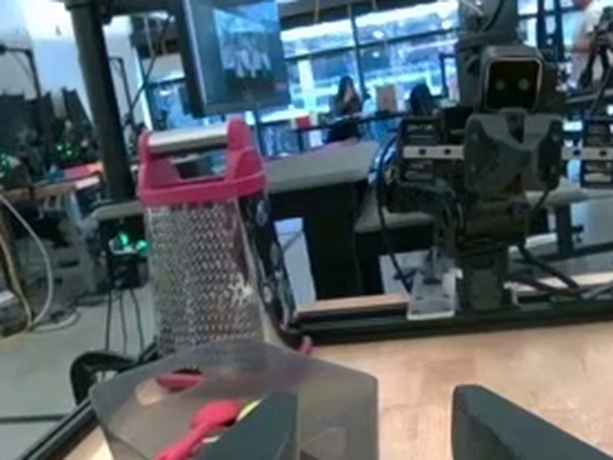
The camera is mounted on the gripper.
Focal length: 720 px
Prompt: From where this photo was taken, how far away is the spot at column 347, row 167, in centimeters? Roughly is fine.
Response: 115cm

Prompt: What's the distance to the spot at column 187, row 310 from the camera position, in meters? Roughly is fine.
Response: 0.69m

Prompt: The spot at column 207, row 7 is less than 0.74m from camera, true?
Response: no

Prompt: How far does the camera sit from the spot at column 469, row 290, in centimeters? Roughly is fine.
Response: 75cm

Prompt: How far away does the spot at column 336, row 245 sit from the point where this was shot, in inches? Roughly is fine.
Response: 44in

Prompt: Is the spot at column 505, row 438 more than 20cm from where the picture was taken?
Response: no

